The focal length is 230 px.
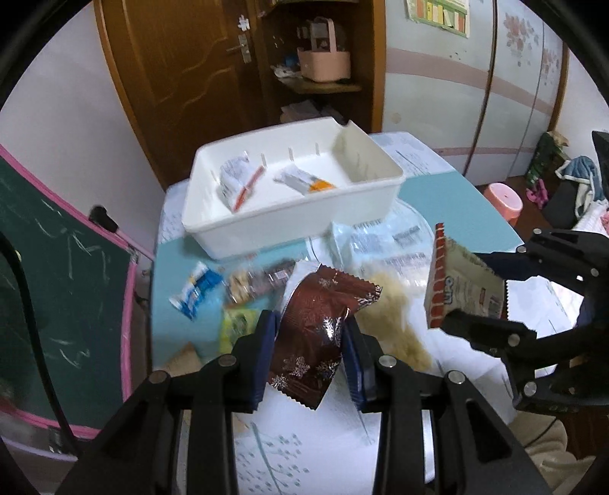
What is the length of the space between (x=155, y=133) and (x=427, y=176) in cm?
152.6

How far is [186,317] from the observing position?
29.2 cm

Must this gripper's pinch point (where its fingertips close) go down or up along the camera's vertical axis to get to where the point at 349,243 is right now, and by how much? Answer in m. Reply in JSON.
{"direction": "up", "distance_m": 0.054}

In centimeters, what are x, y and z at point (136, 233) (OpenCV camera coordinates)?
(-89.7, -13.6, 102.9)

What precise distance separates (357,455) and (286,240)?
29.7 cm

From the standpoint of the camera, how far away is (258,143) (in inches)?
16.98

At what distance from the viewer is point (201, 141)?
4.251 ft

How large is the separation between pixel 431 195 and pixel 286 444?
0.457 metres

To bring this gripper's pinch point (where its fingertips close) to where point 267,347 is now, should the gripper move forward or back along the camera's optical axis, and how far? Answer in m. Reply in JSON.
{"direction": "back", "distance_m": 0.035}

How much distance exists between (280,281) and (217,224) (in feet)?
0.344

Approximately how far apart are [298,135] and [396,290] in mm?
370

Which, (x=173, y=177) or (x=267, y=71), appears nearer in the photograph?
(x=267, y=71)

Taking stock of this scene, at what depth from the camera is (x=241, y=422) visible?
0.687 ft

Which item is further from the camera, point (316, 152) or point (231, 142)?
point (316, 152)

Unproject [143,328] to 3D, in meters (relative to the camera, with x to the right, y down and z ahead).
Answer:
(-0.739, 0.326, 0.868)

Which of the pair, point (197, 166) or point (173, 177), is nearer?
point (197, 166)

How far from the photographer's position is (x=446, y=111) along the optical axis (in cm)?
85.1

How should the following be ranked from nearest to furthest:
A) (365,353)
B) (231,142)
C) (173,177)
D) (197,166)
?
(365,353)
(197,166)
(231,142)
(173,177)

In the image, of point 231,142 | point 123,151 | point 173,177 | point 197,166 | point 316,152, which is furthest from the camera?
point 173,177

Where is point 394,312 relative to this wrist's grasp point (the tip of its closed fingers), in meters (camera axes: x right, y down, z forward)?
(0.093, 0.020, 0.089)

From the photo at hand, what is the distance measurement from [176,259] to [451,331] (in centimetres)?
38.7

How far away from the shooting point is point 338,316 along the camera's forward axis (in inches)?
4.27

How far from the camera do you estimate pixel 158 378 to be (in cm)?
6.5

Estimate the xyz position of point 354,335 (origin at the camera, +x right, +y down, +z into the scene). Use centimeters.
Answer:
(2.2, 3.3, 9.6)

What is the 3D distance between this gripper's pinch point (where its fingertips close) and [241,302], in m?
0.158

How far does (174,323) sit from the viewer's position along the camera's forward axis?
287 mm

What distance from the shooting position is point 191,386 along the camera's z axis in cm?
6.8
